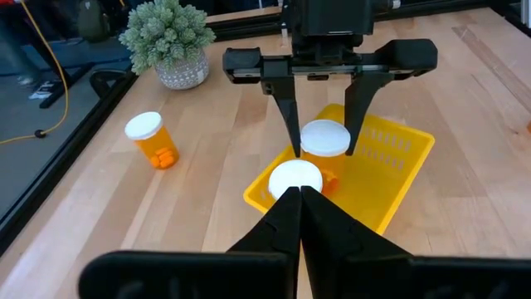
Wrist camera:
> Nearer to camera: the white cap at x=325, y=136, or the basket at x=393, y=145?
The white cap.
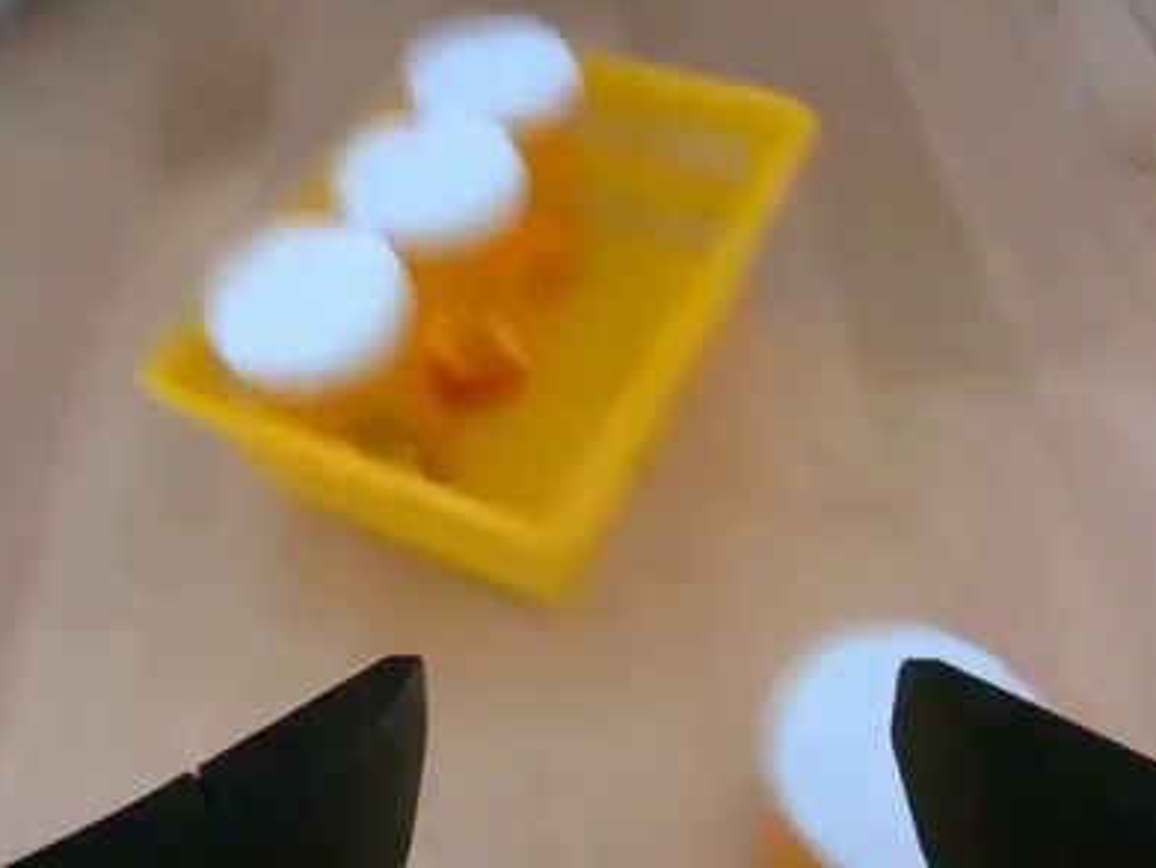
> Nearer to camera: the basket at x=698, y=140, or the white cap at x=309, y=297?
The white cap.
